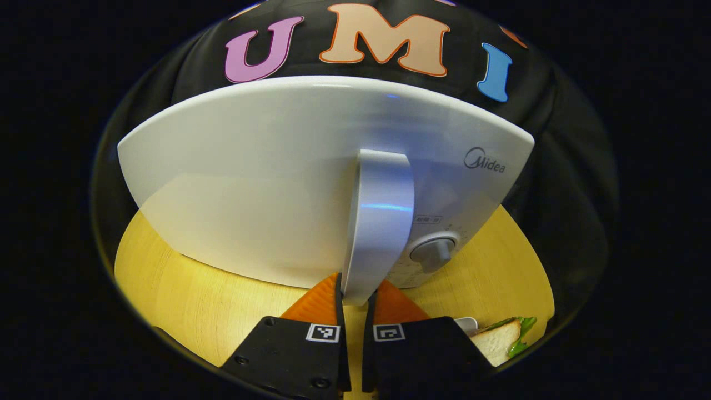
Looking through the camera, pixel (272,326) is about 57 mm away.
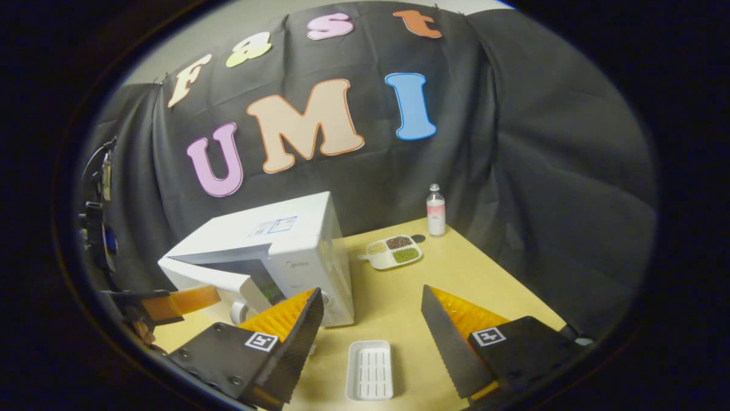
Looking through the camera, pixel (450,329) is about 75 mm away.
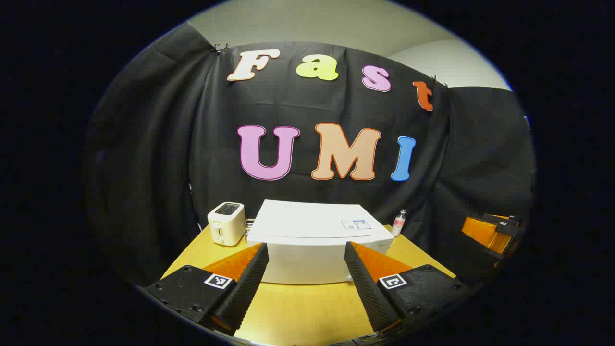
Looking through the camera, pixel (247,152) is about 741 mm away.
